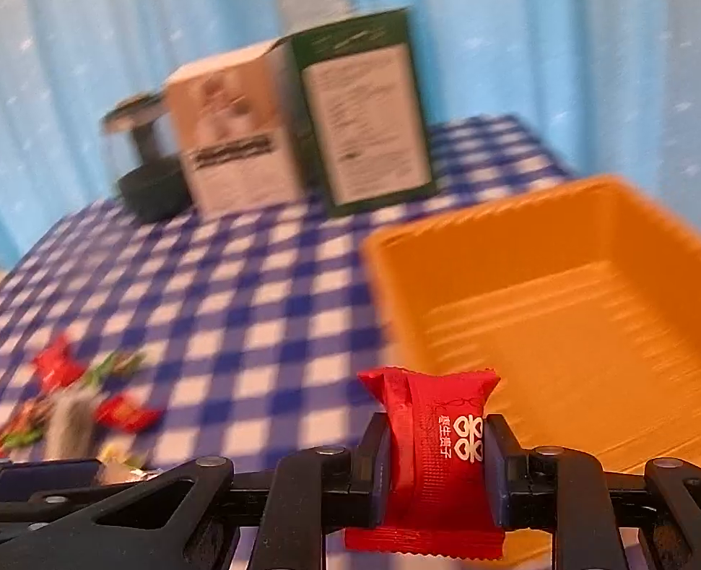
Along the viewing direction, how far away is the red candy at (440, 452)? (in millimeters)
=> 124 millimeters
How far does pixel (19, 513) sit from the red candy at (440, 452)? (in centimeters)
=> 12 centimeters
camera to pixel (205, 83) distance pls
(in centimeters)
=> 58 centimeters
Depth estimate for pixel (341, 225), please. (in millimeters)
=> 554 millimeters
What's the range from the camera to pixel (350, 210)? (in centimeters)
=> 57 centimeters
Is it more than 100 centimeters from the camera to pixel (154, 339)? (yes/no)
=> no
